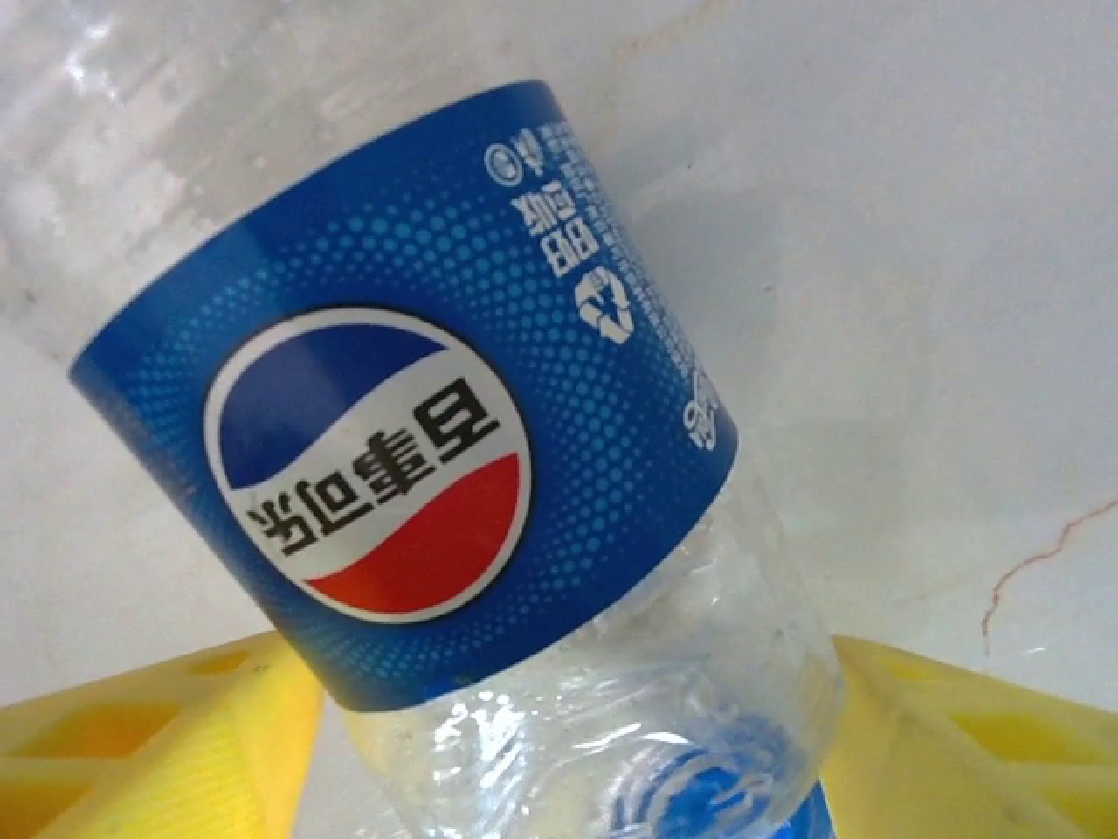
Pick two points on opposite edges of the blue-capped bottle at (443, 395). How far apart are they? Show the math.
Actual span ≈ 5.5 cm
Endpoints: (200, 533), (650, 279)
Apparent span = √((650 − 200)² + (533 − 279)²) = 517 px
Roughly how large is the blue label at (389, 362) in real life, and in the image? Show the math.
Actual span ≈ 4.8 cm
Endpoints: (285, 193), (558, 639)
Apparent span = √((558 − 285)² + (639 − 193)²) = 523 px
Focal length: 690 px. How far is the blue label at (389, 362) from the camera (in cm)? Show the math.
Distance = focal length × actual span ÷ apparent span = 690 × 4.8 ÷ 523 = 6.3 cm
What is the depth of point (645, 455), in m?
0.07
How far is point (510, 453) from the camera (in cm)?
6.4
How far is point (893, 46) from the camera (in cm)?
9.5
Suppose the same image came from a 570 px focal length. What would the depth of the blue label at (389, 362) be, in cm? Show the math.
Distance = focal length × actual span ÷ apparent span = 570 × 4.8 ÷ 523 = 5.2 cm
